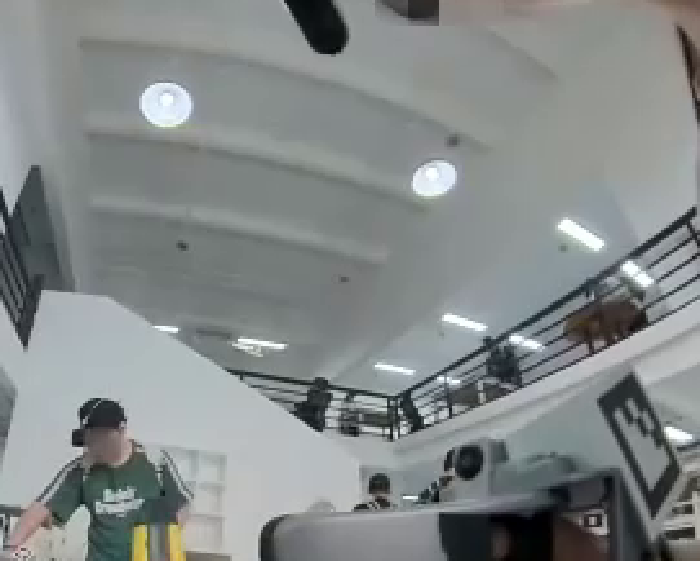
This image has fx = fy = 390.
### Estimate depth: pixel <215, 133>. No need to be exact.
4.4 metres.

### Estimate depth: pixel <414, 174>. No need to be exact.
5.2 metres.

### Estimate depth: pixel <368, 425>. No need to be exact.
6.6 metres.

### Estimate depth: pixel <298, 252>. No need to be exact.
5.9 metres.

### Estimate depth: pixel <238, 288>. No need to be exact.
6.2 metres.

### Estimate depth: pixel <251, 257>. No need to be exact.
5.8 metres.

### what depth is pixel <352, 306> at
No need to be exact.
That's 6.9 metres.

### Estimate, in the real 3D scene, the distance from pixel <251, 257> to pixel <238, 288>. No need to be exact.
Straight line: 0.7 metres.

